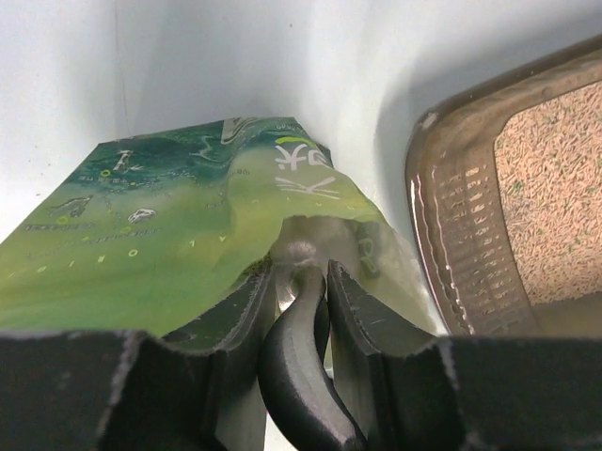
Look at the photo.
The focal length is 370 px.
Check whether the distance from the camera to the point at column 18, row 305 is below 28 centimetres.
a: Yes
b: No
a
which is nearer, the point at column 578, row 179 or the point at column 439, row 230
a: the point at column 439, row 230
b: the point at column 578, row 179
a
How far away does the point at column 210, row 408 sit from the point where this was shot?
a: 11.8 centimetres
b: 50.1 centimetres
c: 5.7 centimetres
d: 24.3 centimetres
c
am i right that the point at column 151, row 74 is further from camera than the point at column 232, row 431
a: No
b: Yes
b
